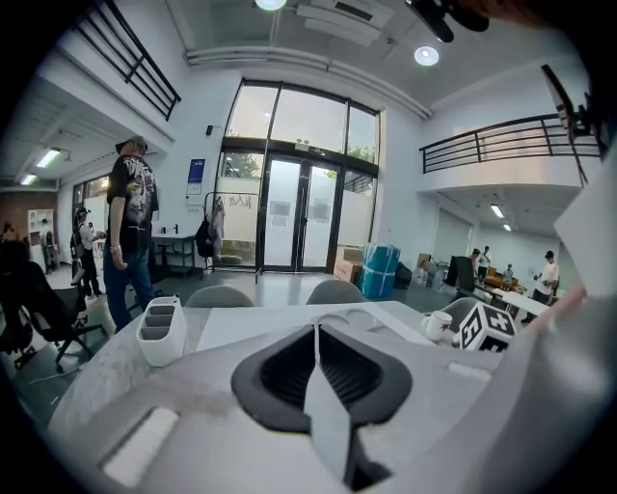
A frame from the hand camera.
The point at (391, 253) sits 2119 mm from the camera.
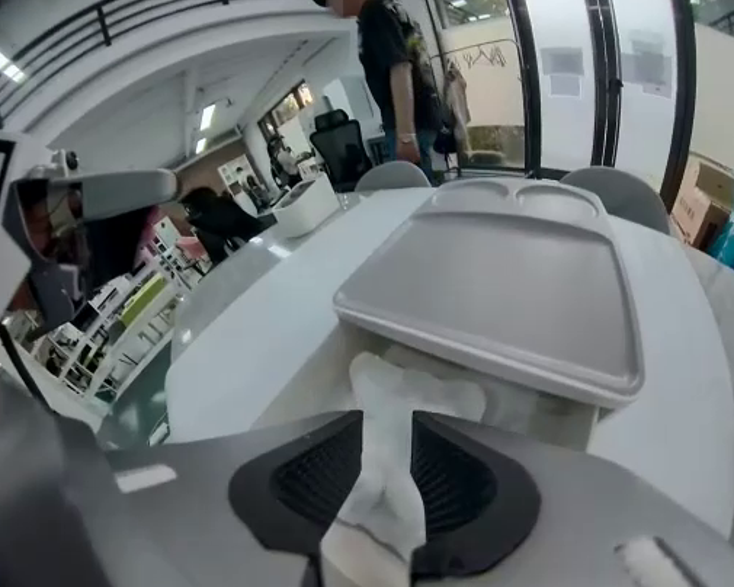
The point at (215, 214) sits 1375 mm from the camera.
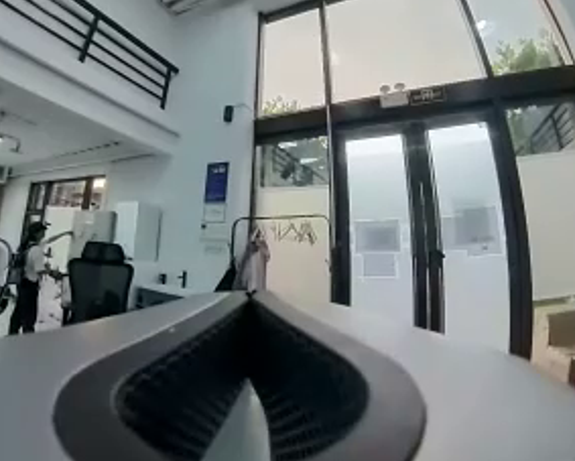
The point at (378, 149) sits 2829 mm from the camera.
